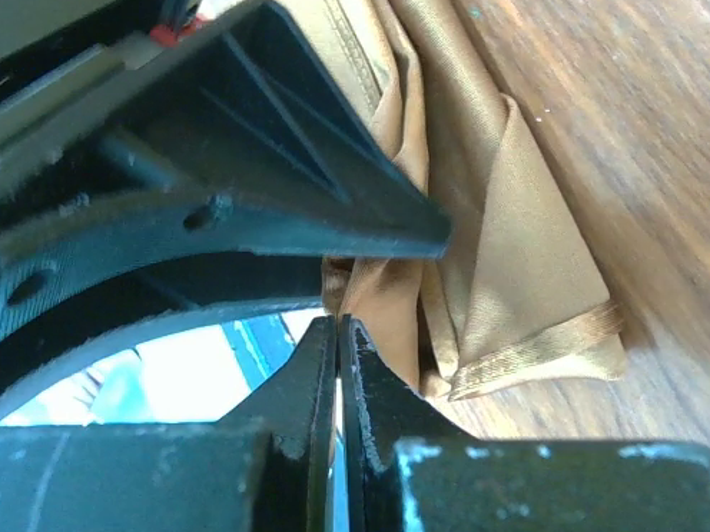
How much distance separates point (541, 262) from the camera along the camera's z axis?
154 mm

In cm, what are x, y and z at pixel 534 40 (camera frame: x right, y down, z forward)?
(4.7, -5.9, 14.7)

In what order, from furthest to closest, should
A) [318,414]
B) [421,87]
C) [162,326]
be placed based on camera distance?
[421,87], [162,326], [318,414]

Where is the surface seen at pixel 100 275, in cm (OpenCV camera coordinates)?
(-4.3, 0.2, 9.5)

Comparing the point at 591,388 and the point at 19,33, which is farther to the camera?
the point at 591,388

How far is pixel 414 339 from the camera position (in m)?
0.187

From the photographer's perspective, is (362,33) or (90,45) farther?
(362,33)

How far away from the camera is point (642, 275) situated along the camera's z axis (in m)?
0.144

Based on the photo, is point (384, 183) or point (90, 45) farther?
point (384, 183)

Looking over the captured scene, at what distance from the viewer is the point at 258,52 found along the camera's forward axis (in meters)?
0.139

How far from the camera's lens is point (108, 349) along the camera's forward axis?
12.4 cm

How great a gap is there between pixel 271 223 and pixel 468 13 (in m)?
0.092

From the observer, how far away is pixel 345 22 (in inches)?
6.94

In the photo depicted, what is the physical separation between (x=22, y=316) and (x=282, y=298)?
71mm

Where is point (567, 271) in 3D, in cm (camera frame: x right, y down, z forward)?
(5.7, 0.1, 15.1)

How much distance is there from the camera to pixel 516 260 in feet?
0.516

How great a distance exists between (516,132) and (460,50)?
2.9cm

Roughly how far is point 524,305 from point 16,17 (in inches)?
5.32

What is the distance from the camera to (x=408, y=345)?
18.6 cm

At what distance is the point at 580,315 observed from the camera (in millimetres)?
151

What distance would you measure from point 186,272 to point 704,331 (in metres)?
0.124

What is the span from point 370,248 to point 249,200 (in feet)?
0.118

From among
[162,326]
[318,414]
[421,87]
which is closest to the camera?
[318,414]
